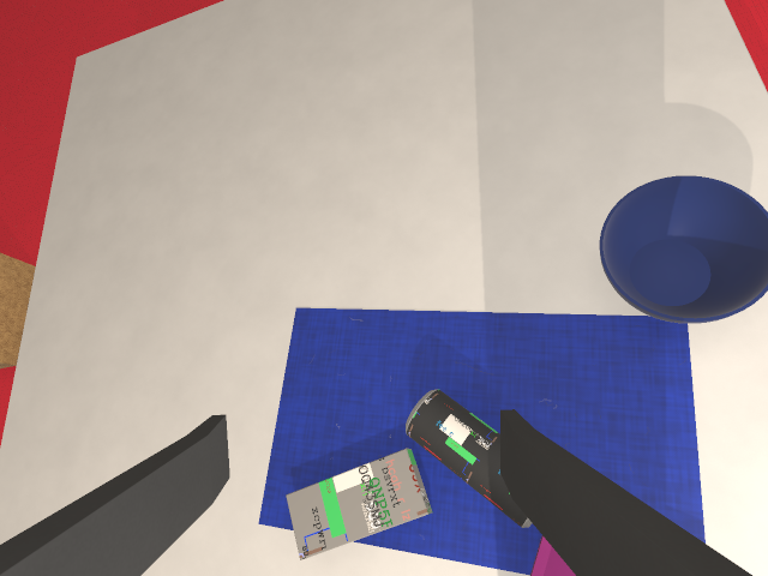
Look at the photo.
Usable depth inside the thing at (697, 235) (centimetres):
6 centimetres
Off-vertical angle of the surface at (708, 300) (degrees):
35 deg
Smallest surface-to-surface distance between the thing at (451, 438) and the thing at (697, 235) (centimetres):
16 centimetres
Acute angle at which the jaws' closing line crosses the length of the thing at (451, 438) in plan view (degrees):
39 deg
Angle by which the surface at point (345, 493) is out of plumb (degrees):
90 deg
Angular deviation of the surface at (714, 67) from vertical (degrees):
90 deg
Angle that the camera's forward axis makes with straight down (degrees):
26 deg
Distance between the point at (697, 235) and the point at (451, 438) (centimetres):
30 centimetres
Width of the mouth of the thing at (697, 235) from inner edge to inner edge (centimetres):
13 centimetres
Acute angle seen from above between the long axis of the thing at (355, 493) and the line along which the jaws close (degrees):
18 deg
